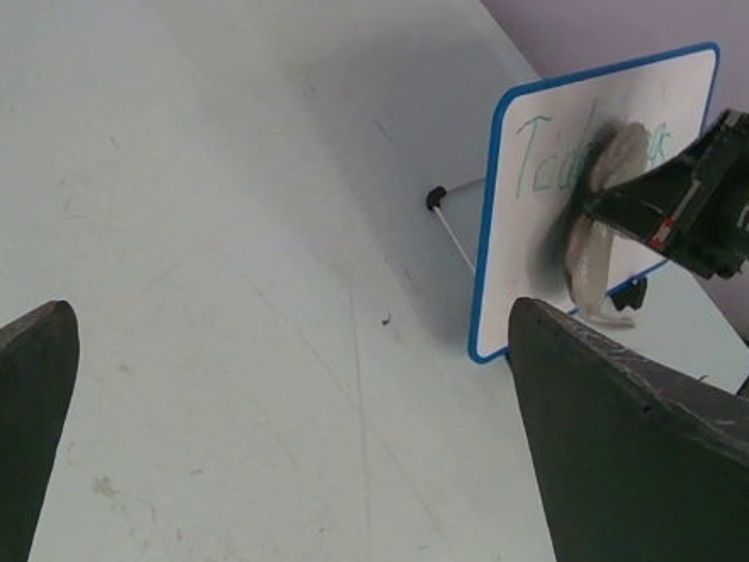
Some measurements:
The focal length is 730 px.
The forward offset of the small glossy whiteboard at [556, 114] from the gripper's fingertips along the gripper's axis is 29.5 cm.
In the photo, the small glossy whiteboard is found to the right of the gripper.
